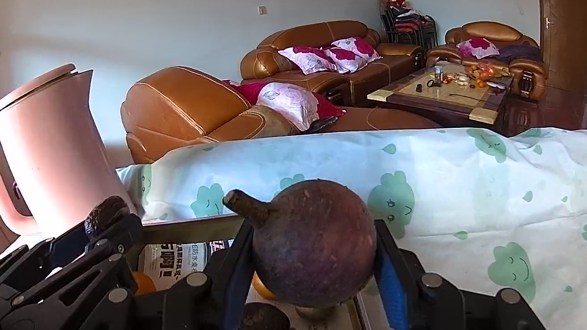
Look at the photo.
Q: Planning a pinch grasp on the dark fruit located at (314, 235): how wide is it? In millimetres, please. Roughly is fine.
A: 44 millimetres
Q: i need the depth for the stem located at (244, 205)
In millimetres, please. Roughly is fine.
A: 88 millimetres
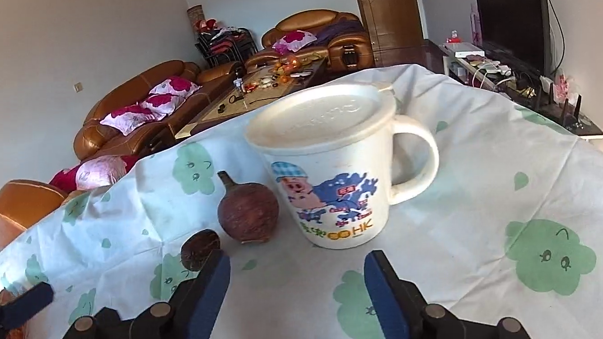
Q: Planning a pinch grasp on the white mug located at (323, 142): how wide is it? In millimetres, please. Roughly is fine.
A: 98 millimetres
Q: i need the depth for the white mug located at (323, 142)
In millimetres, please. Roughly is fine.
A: 139 millimetres
